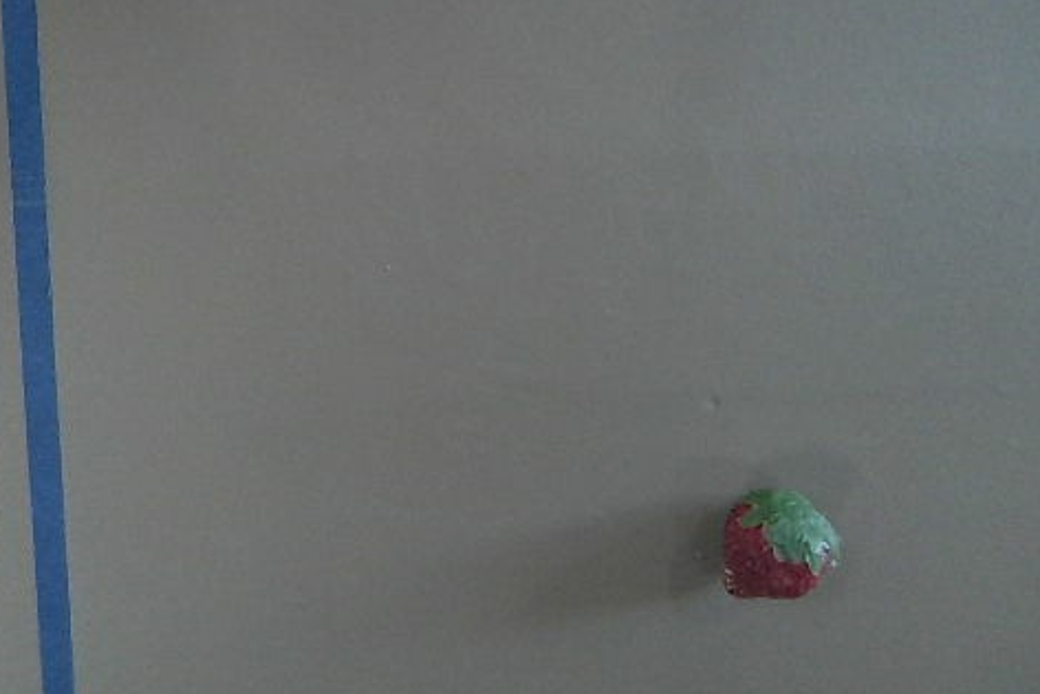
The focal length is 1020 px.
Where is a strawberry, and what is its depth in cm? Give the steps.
Pixel: (778, 543)
Edge pixels: (725, 542), (837, 546)
Apparent size = √((837 - 725)² + (546 - 542)²) = 112 px
Physical size ≈ 3.2 cm
Depth = focal length × physical size / apparent size = 1020 × 3.2 / 112 = 29.1 cm
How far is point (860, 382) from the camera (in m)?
0.32
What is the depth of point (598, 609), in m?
0.33
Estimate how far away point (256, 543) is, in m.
0.32
